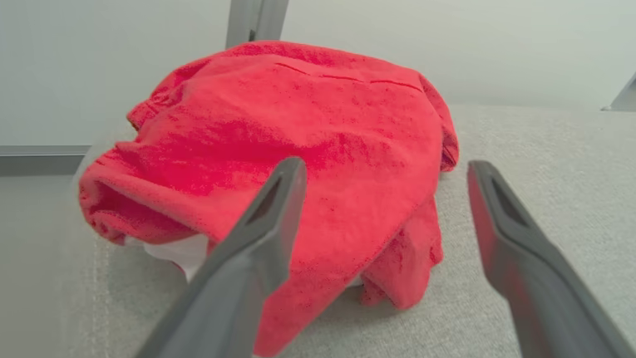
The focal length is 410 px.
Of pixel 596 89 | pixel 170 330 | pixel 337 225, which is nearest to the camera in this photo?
pixel 170 330

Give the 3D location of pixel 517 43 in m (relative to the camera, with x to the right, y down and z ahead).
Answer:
(0.418, -0.283, 0.787)

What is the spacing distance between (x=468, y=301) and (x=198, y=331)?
0.798 feet

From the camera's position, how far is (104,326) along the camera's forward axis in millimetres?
257

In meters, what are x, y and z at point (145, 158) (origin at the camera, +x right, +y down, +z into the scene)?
(-0.081, -0.010, 0.204)

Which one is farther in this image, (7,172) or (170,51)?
(7,172)

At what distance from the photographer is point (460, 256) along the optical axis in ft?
0.972

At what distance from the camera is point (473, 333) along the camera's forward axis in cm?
25.6

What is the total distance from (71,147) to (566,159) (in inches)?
28.70

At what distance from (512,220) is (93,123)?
71.3cm

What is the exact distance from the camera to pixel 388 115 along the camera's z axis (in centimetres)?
22.8

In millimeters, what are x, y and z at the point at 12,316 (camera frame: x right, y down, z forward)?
(-373, 167, 556)

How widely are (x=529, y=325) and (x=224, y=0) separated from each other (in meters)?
0.612

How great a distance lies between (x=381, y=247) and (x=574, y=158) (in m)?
0.413

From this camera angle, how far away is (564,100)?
965mm

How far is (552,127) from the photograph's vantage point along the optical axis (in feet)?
1.677

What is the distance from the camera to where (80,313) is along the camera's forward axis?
0.277 metres

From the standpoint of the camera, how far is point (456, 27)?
71.9 cm

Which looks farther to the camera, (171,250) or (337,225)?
(171,250)

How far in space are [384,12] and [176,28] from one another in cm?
32.8

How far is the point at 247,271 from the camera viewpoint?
80 millimetres

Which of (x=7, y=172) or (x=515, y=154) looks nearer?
(x=515, y=154)

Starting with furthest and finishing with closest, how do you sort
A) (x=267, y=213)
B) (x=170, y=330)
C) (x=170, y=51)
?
(x=170, y=51), (x=267, y=213), (x=170, y=330)
